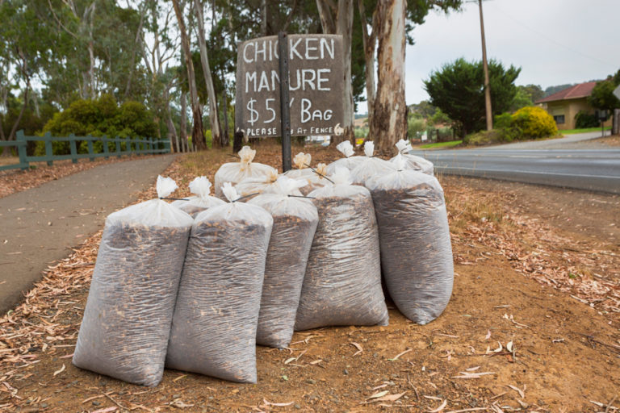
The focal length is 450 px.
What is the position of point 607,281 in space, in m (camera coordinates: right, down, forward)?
(2.54, 0.64, 3.86)

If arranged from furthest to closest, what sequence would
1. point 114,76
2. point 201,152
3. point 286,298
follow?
point 114,76
point 201,152
point 286,298

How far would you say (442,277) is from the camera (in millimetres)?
2854

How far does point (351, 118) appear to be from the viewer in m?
15.3

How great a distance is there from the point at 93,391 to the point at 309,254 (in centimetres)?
127

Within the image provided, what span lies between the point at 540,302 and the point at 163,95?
32664 mm

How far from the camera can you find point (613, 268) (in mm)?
4215

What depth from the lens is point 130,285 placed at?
6.81ft

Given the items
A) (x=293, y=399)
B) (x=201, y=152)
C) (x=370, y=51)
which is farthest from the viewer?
(x=201, y=152)

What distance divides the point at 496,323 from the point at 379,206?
1.02 metres

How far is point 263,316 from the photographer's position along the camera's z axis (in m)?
2.48

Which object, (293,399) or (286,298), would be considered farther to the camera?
(286,298)

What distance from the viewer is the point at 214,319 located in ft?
7.08

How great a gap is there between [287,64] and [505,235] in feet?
9.90

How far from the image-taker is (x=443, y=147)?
28641mm

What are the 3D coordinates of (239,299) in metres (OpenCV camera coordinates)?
(-0.34, 0.45, 2.18)

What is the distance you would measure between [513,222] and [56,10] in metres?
30.6

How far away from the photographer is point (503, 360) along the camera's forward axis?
2.39 meters

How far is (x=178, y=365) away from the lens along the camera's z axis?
7.32ft

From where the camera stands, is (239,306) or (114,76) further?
(114,76)

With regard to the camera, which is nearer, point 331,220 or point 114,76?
point 331,220

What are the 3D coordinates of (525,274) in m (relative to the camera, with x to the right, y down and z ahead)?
(1.79, 0.56, 3.75)

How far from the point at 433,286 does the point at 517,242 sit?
2.46 metres
